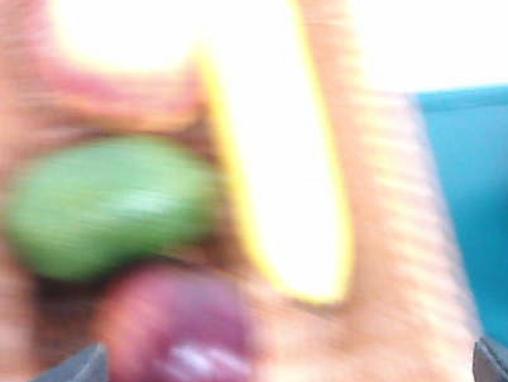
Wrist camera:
1. Turn the image a quarter turn counterclockwise. Which of the green fruit at [108, 206] or the plum at [180, 339] would then be further right?
the plum
2. To place a caption next to the plum at [180, 339] outside the gap between the plum at [180, 339] and the gripper, should it sit to the left or right of the plum at [180, 339]?
left
3. After mirroring the image top-to-bottom, on which side of the gripper, left or right, would the plum at [180, 339] sit?
left
